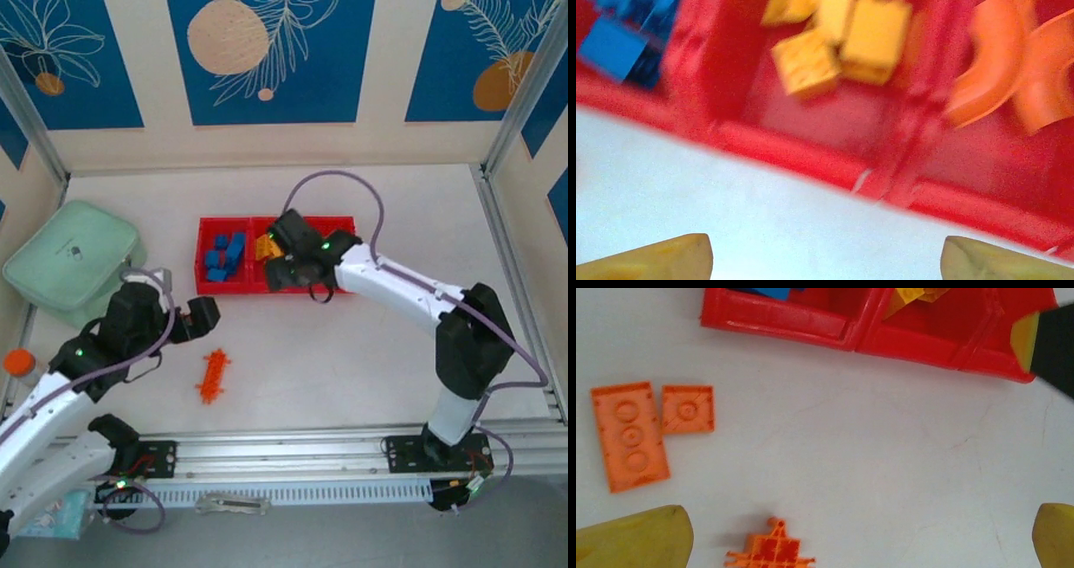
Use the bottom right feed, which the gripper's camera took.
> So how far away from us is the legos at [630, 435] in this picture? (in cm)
It's roughly 21.0 cm from the lens.
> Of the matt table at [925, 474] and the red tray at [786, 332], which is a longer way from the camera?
I'd go with the matt table.
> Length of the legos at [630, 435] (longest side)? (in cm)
That's around 6.3 cm.
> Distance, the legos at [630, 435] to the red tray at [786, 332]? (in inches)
They're about 4.8 in apart.
